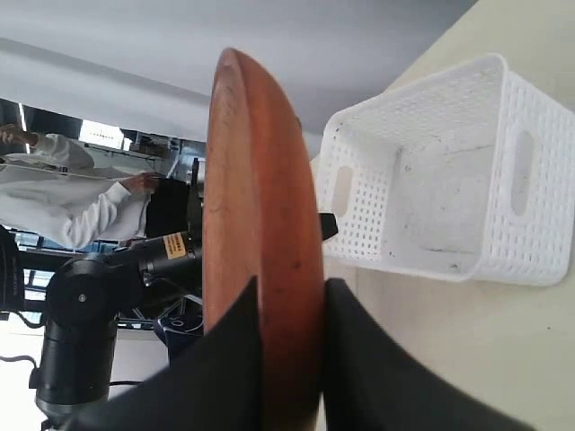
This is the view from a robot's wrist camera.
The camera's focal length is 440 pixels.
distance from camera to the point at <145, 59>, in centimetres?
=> 89.1 centimetres.
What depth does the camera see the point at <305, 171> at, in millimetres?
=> 98 millimetres.
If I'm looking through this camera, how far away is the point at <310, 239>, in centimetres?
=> 9.2 centimetres.
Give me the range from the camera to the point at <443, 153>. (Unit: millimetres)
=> 435 millimetres.
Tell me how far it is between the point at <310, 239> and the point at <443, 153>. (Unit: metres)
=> 0.377 metres.
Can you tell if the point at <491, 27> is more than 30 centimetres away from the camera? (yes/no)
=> Yes.
